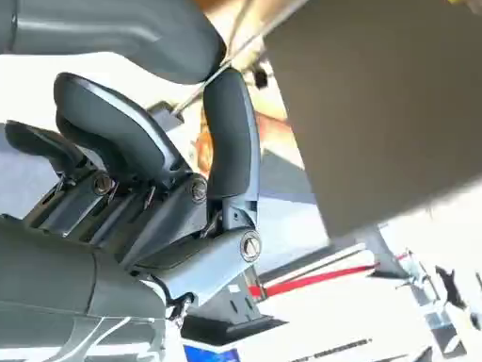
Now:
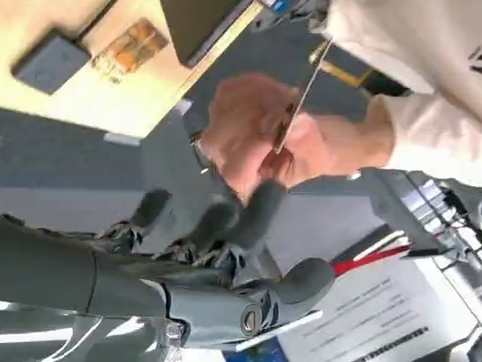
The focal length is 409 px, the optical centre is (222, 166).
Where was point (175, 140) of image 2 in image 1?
hidden
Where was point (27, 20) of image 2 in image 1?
[145, 90]
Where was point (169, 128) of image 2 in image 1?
hidden
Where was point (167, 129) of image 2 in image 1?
hidden
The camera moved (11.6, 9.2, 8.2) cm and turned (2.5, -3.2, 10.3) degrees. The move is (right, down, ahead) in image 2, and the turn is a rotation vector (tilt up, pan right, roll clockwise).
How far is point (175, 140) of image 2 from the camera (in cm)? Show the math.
Match in image 1: hidden, so can't triangulate
Depth by eye ≈ 172.8 cm
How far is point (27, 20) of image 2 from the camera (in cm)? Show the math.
Match in image 1: (145, 90)
Lens distortion: small
Without the rotation = (145, 90) rotated by (-2.5, 3.2, -10.3) degrees = (158, 122)
Shift in x = 158 - 27 = 131 px
Pixels from centre = 158 - 222 = -64 px
Depth = (focal length · move right - pixels from centre · move ahead) / shift = (409 · 11.6 - (-64) · 8.2) / 131 = (4744.4 - (-524.8)) / 131 = 5269.2 / 131 = 40.2 cm
